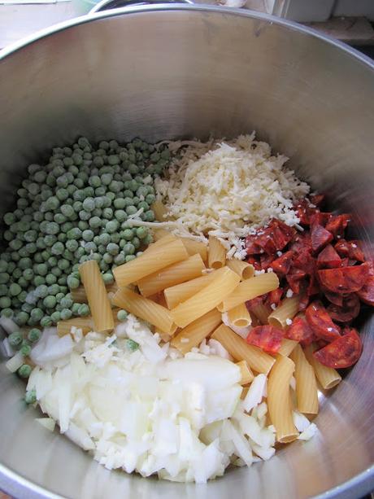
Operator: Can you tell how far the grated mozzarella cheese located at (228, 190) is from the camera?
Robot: Depth: 37.1 cm.
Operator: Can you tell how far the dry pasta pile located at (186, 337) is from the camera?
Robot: Depth: 33.9 cm.
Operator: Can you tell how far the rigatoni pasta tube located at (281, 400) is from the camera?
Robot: Depth: 32.7 cm.
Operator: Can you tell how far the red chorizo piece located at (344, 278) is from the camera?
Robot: Depth: 34.2 cm.
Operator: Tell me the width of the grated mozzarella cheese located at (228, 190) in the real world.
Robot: Something like 8.8 cm.
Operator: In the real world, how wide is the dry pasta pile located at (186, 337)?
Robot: My estimate is 15.6 cm.
